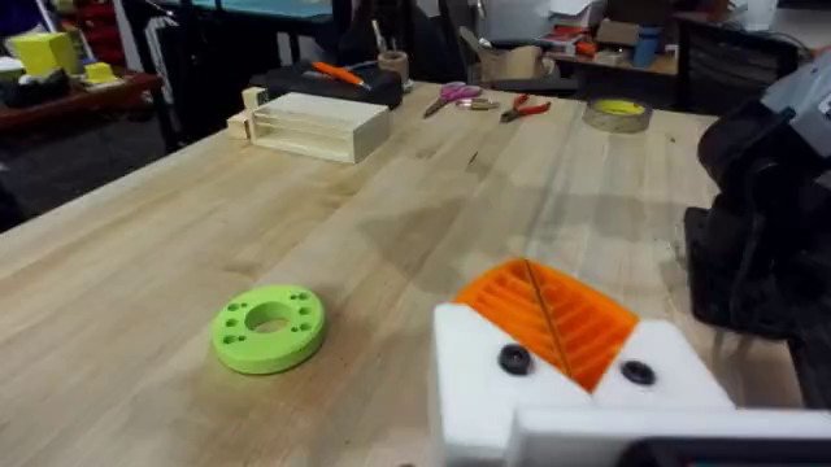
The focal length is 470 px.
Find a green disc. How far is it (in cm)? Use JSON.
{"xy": [269, 322], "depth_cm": 40.0}
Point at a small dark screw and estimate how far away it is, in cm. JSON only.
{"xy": [636, 370], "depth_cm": 11.8}
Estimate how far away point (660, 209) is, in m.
0.56
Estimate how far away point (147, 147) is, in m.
2.90
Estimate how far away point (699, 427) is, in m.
0.09
